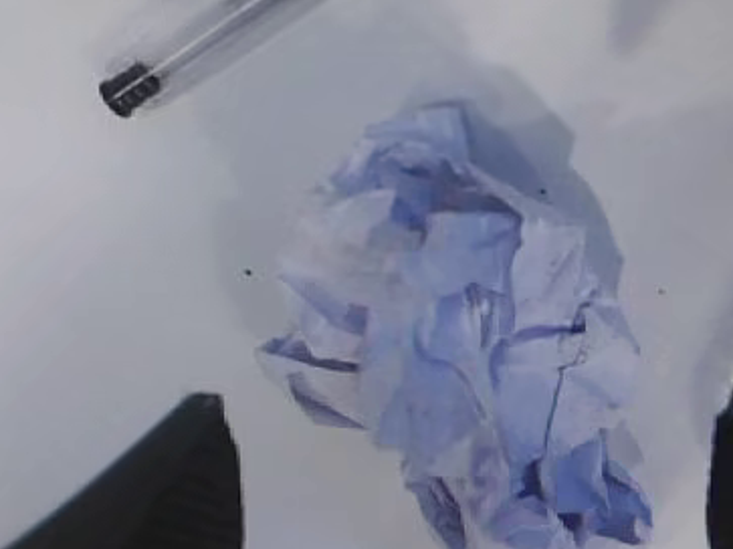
What's the range from the camera to the paper ball at pixel [467, 334] in cm? Approximately 15.3 cm.
